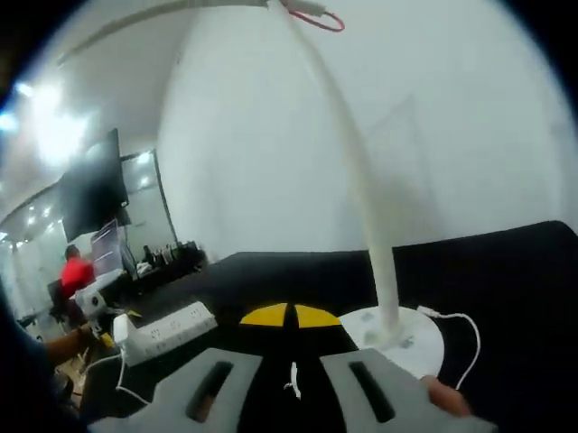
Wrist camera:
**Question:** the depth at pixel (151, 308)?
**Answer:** 0.409 m

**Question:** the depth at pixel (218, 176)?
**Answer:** 0.845 m

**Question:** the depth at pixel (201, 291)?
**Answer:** 0.475 m

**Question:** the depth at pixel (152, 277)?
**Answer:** 1.067 m

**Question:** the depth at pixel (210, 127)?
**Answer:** 0.775 m

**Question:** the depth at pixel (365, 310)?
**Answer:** 0.198 m

